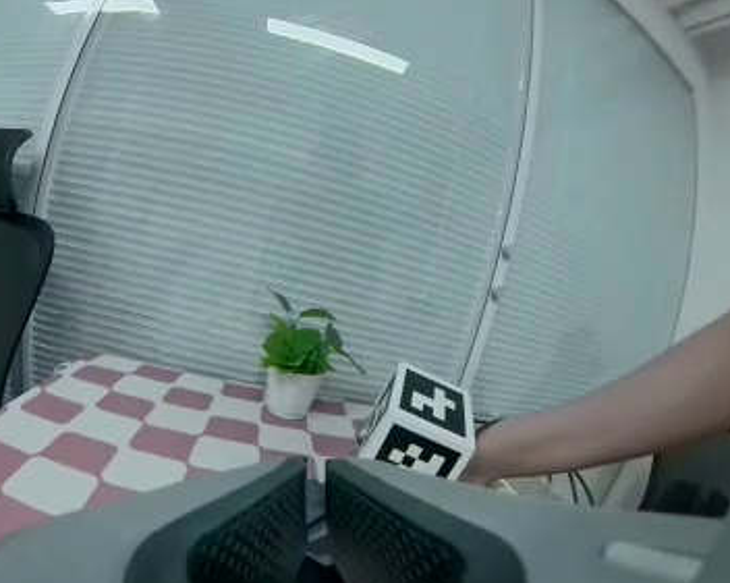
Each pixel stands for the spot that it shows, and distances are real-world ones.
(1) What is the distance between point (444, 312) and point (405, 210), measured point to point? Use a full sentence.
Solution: The actual distance between point (444, 312) and point (405, 210) is close to 261 millimeters.
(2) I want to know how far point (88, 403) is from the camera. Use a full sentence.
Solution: As far as I can tell, point (88, 403) is 348 millimeters from the camera.
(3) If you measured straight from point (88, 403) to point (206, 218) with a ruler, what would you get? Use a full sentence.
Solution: Taking depth into account, point (88, 403) and point (206, 218) are 415 millimeters apart.
